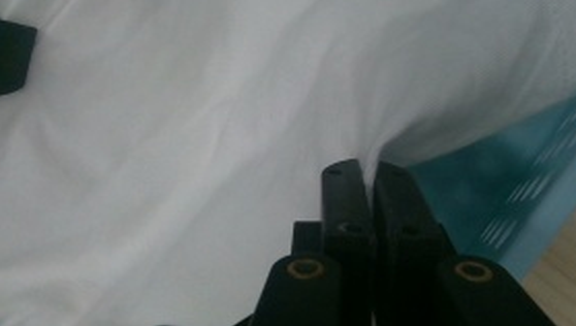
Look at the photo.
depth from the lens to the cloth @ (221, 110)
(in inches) 6.0 in
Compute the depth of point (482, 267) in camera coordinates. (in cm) 6.6 cm
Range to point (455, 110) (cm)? 10.6 cm
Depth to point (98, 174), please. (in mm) 164 mm
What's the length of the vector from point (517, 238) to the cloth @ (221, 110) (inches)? 3.9 in
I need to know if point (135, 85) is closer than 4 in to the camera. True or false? false
